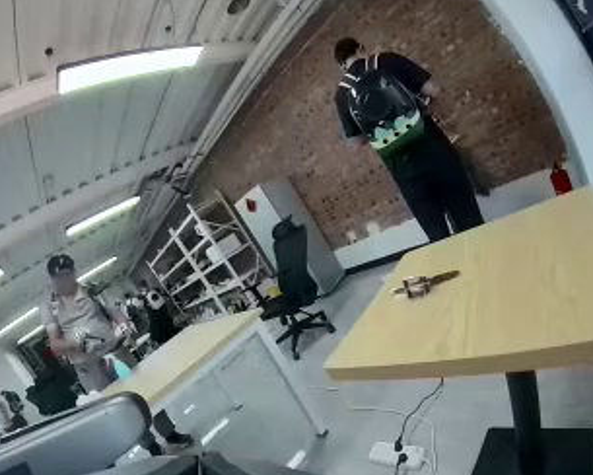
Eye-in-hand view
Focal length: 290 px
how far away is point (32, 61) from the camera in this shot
1.45 metres

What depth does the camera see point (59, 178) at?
2.81 metres

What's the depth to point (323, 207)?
3.87 metres

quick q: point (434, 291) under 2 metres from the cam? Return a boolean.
true

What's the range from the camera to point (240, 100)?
3.62 metres

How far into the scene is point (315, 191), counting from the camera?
3.84 metres

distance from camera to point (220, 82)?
3.71 metres

